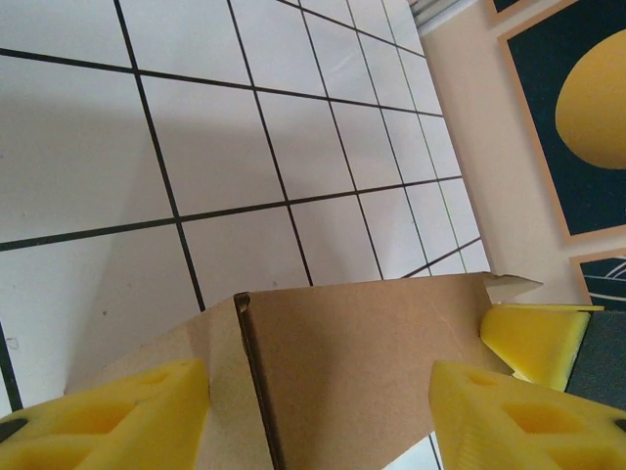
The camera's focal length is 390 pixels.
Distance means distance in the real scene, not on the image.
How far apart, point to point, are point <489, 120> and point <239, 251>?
51 centimeters
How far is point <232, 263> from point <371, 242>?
17 centimeters
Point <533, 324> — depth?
15 centimeters
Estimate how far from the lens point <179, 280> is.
24 centimeters
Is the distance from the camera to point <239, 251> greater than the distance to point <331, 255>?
No
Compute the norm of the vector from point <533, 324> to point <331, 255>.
20 centimeters
